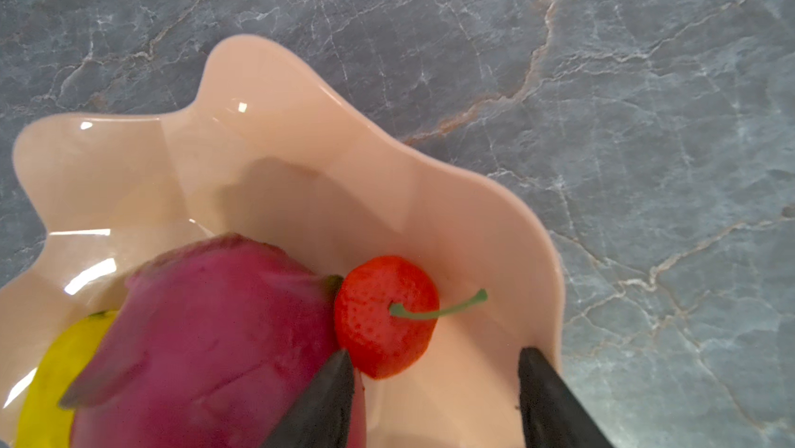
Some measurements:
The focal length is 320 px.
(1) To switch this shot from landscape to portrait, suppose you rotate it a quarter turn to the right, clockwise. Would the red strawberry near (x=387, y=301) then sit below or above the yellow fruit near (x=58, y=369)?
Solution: Below
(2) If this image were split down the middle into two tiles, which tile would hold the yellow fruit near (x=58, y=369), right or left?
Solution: Left
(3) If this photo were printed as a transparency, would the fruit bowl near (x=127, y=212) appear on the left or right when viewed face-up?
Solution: Left
